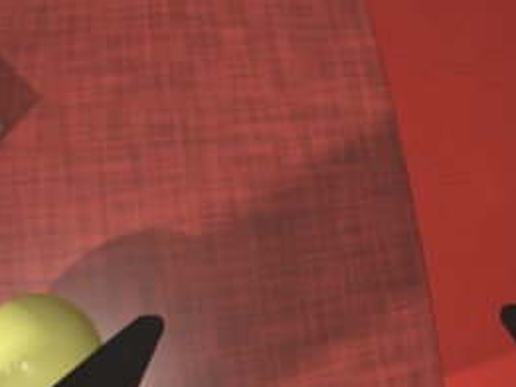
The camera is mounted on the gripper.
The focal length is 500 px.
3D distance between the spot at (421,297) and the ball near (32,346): 201 millimetres
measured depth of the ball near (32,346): 173 millimetres
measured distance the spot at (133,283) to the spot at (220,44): 138 millimetres
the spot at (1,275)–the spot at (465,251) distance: 1181 millimetres
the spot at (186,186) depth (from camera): 254 millimetres
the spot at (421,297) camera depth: 268 millimetres
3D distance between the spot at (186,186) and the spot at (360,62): 128 millimetres
